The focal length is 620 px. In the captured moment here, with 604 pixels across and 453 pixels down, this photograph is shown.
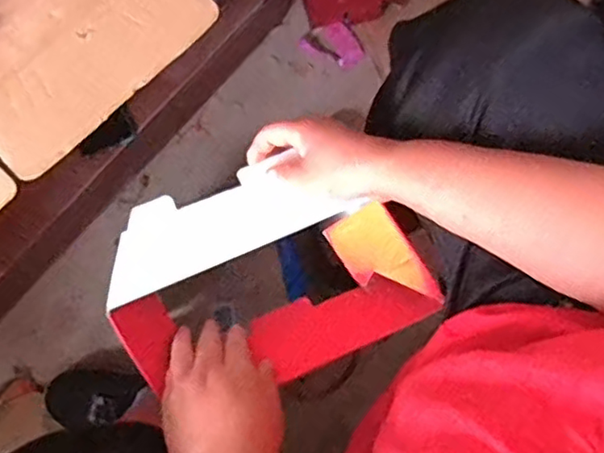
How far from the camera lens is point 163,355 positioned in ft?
1.762

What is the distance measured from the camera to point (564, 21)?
0.478 m

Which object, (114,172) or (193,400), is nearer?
(193,400)

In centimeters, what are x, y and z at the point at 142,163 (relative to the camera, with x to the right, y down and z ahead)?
(-22.9, -9.1, 88.5)

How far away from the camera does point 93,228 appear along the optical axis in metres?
0.948

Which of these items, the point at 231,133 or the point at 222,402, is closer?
the point at 222,402

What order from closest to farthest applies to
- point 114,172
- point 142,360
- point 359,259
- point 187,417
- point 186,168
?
point 187,417 < point 142,360 < point 359,259 < point 114,172 < point 186,168

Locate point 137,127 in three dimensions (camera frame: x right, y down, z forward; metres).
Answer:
(-0.225, -0.135, 0.843)

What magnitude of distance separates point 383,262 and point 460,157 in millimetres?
154

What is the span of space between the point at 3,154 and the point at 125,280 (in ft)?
0.458

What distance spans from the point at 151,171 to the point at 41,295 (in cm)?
24.4

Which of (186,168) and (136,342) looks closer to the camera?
(136,342)

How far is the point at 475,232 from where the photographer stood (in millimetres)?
459

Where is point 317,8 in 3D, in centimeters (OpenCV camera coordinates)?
(2.4, -33.8, 96.2)

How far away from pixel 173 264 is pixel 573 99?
1.138 feet

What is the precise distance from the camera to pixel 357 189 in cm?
49.4

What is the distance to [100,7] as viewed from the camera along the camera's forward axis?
0.508 m

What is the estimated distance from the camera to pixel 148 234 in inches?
21.25

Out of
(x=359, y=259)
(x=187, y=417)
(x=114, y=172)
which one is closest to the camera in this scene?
(x=187, y=417)

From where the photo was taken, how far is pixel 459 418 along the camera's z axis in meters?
0.392

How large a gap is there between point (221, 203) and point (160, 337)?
0.424 feet

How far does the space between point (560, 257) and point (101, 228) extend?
718 mm

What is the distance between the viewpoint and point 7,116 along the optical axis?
484mm
